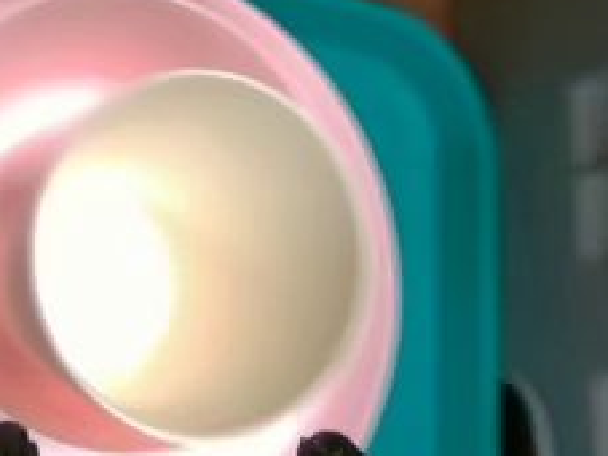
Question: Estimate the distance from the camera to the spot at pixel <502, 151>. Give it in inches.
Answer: approx. 13.2 inches

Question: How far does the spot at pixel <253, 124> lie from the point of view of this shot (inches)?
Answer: approx. 7.7 inches

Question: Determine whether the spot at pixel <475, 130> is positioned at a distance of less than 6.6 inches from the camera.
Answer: no

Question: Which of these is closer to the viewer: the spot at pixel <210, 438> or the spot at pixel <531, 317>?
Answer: the spot at pixel <210, 438>

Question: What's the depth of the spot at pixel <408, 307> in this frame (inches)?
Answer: approx. 12.7 inches

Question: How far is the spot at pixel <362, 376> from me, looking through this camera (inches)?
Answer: approx. 11.2 inches

